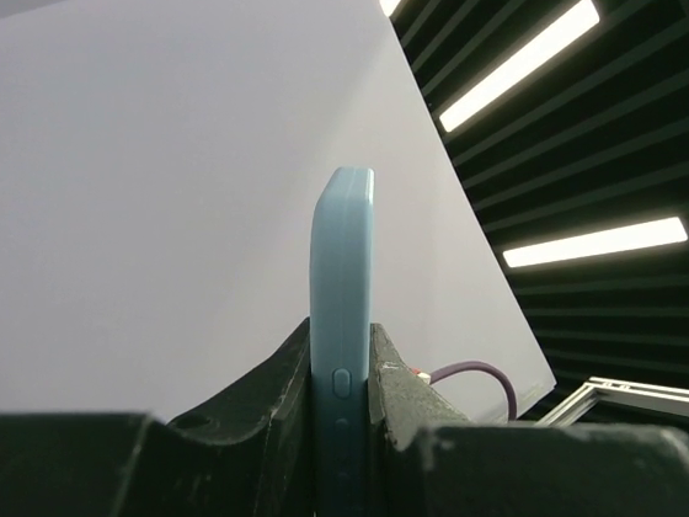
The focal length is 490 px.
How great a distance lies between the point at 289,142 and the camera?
2.886 ft

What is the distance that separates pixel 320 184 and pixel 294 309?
23.3 centimetres

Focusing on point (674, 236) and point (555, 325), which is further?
point (555, 325)

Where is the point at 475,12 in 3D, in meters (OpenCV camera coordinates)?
(0.647, -1.210, 2.391)

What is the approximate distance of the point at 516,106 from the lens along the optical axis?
2.417 meters

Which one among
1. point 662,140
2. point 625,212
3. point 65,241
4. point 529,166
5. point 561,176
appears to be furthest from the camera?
point 529,166

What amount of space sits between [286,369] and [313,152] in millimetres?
823

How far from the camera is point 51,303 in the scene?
0.720 meters

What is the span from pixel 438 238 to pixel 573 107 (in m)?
1.587

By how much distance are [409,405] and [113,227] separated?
77.8 cm

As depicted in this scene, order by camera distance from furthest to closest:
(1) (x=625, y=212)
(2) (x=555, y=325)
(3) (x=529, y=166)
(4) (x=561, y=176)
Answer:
(2) (x=555, y=325)
(3) (x=529, y=166)
(4) (x=561, y=176)
(1) (x=625, y=212)

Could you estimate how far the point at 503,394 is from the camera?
988 mm

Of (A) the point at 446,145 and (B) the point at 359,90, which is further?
(A) the point at 446,145

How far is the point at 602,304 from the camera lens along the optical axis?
2536mm

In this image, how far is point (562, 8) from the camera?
198.7 centimetres

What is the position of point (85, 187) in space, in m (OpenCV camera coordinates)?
(-0.399, -0.108, 0.756)

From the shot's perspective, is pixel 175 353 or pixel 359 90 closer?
pixel 175 353

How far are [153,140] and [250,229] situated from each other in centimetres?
20.9

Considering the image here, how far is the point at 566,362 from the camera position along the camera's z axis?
3040 millimetres

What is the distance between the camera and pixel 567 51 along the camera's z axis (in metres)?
2.046

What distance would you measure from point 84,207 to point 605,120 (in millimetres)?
2025

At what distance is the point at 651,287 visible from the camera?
2232 millimetres

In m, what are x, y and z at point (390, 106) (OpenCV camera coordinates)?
(0.091, -0.298, 0.958)
